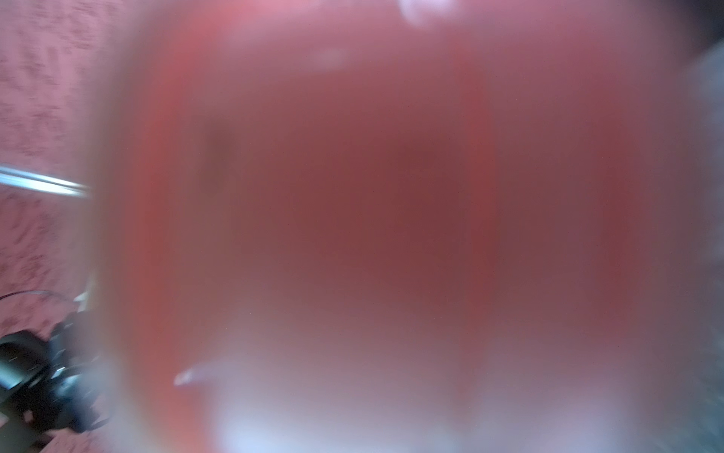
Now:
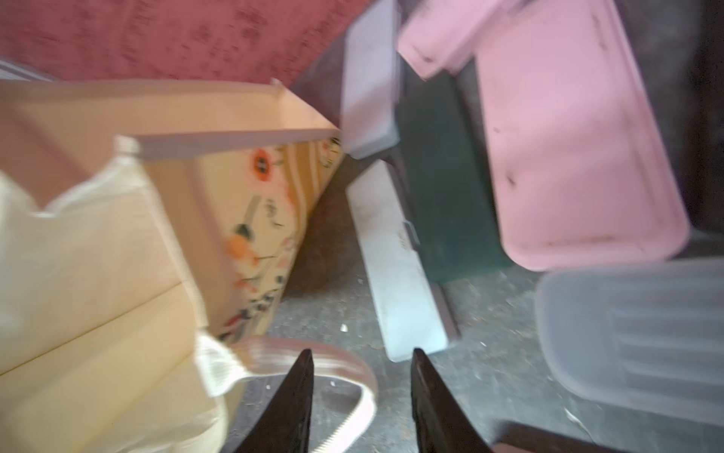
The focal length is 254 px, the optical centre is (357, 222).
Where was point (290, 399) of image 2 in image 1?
on the gripper
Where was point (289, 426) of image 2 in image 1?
on the gripper
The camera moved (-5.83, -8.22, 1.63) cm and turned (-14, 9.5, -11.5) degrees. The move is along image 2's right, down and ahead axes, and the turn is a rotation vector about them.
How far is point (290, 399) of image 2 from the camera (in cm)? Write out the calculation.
Same point in image 1: it moves with the camera, so can't triangulate
Depth by eye ≈ 7.0 cm
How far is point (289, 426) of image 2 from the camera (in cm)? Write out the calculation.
Same point in image 1: it moves with the camera, so can't triangulate
Depth by eye ≈ 6.4 cm
